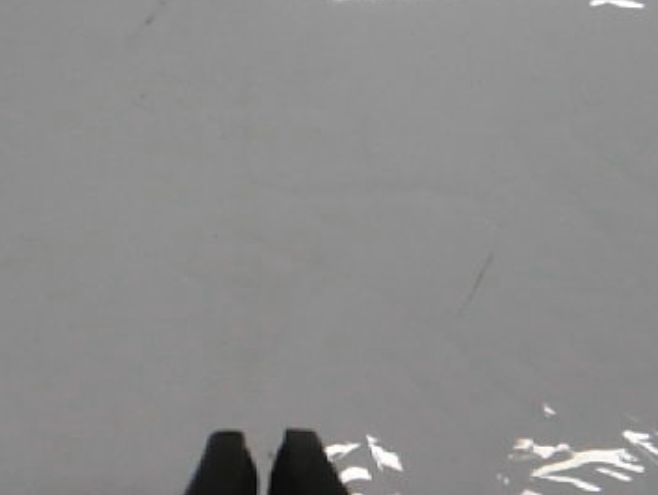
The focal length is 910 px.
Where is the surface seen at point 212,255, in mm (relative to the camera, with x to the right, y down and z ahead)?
(-26, 2, 204)

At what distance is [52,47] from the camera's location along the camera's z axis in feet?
0.699

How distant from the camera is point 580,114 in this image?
0.220 meters

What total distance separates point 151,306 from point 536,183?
0.092m

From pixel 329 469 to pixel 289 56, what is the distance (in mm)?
135

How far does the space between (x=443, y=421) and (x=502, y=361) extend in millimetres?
19

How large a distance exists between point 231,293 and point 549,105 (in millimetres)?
87

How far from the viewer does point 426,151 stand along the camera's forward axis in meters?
0.215

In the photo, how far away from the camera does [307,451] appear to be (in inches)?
4.15

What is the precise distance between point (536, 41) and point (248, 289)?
0.091m

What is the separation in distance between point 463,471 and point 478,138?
7.5cm

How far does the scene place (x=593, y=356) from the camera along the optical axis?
0.206 metres

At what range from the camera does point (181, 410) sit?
0.644 ft

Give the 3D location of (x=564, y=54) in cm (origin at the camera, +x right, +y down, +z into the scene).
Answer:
(5.6, -4.6, 22.3)

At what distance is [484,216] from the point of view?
212mm

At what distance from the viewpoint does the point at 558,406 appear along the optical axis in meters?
0.203

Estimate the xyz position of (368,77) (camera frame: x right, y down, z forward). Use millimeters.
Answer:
(9, -40, 218)

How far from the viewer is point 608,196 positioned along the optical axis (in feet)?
0.706
